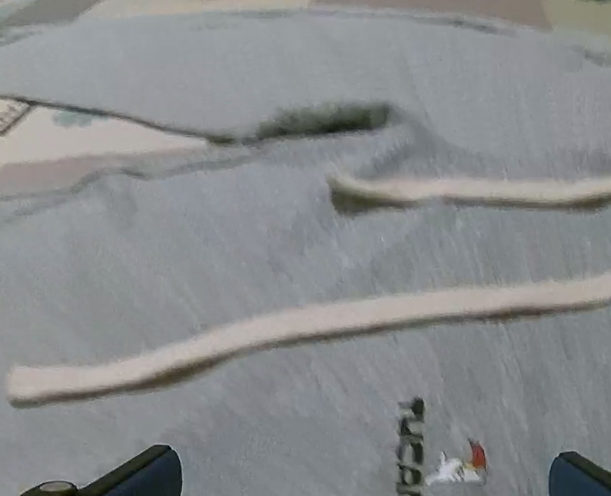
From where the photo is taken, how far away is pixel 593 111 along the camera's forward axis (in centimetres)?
31.9

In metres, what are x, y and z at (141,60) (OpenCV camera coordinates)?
(-0.152, -0.175, 0.494)

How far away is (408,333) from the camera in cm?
20.6

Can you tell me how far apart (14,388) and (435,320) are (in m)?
0.173

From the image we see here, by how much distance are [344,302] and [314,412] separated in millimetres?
51

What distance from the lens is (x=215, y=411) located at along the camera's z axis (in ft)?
0.629

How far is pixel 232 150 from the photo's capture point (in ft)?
1.069

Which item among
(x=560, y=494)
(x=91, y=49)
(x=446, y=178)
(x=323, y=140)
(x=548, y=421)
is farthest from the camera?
(x=91, y=49)

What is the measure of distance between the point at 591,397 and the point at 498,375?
34 millimetres

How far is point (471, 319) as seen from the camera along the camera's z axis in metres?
0.207

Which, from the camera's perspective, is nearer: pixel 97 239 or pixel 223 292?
pixel 223 292

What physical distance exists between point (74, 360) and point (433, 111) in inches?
9.45

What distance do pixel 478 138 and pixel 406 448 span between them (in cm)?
18.9

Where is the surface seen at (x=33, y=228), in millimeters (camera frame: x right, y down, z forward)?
(-155, -15, 301)

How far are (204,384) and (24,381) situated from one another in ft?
0.270

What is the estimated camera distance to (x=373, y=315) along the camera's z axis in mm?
216

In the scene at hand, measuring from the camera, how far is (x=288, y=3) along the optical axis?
588 mm

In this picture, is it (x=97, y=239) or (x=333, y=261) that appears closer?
(x=333, y=261)

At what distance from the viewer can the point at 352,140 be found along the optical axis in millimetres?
298

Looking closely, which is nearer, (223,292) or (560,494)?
(560,494)

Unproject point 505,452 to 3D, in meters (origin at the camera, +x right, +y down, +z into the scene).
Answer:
(0.062, 0.064, 0.164)

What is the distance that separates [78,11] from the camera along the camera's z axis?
738 mm

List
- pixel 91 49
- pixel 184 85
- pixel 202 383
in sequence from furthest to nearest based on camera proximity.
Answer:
pixel 91 49 > pixel 184 85 > pixel 202 383
